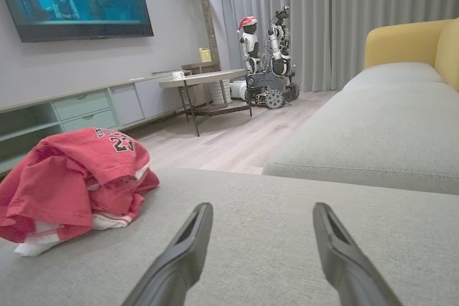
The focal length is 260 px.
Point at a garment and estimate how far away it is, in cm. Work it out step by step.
Pixel: (71, 184)
Endpoints: (46, 137), (78, 236)
Size in the image = sqrt((78 - 46)^2 + (236 - 137)^2) = 104 px
True size: about 13.6 cm
Distance = focal length * true size / size in the image = 260 * 13.6 / 104 = 34.0 cm
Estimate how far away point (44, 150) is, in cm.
32.8
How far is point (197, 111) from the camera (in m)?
2.78
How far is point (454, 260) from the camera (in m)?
0.23
